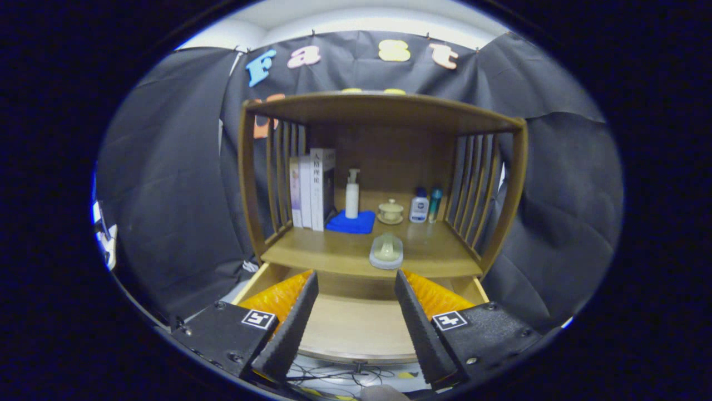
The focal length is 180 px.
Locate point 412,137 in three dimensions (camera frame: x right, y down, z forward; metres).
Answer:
(0.176, -0.256, 0.558)

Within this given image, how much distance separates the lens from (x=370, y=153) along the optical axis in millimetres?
591

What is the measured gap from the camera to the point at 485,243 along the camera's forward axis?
2.789ft

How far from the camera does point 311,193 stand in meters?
0.49

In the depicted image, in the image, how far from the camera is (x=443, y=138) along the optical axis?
545 mm

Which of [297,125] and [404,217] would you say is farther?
[404,217]

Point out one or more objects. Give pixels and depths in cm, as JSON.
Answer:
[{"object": "wooden cabinet", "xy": [384, 184], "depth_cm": 62.1}, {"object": "folded blue cloth", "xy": [351, 222], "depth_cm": 57.7}, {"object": "saucer", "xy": [390, 223], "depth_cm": 58.8}, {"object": "drawer", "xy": [356, 328], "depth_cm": 29.7}, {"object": "domed handle", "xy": [386, 252], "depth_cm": 37.8}, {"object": "white pump bottle", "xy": [352, 195], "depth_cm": 59.7}]

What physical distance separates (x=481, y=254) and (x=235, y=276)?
5.832 ft

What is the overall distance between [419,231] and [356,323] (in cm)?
37.9

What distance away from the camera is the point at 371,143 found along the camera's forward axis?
58.0 centimetres

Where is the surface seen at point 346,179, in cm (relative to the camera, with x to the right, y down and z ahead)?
(-5.1, -9.8, 63.1)

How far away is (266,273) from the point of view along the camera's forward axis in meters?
0.34

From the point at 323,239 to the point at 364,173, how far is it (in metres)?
0.29

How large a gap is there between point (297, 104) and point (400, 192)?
46.8 centimetres

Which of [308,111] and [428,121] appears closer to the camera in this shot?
[308,111]

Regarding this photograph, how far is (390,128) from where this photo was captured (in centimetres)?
54.7

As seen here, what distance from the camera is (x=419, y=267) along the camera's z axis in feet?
1.23
